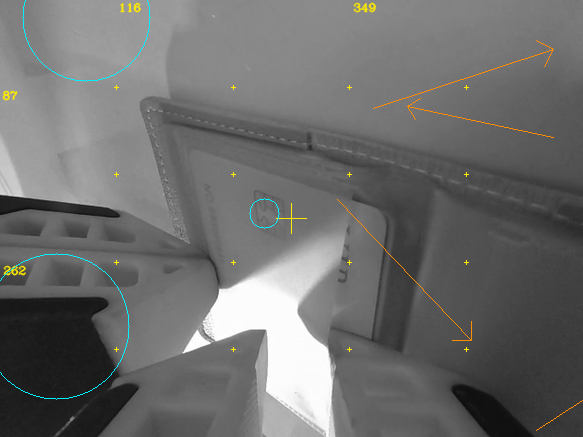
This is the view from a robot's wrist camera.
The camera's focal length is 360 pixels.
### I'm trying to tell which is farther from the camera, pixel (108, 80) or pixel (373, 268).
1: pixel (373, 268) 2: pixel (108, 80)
2

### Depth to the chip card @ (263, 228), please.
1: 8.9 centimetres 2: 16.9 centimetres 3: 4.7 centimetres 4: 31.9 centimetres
1

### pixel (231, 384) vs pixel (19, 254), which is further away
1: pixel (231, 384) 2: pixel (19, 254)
2

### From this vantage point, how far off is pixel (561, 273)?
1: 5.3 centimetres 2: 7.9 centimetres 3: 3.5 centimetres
1

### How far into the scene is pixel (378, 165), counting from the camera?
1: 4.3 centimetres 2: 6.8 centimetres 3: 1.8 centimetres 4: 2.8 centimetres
2

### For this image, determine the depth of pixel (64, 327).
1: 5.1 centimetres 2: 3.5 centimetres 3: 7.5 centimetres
3

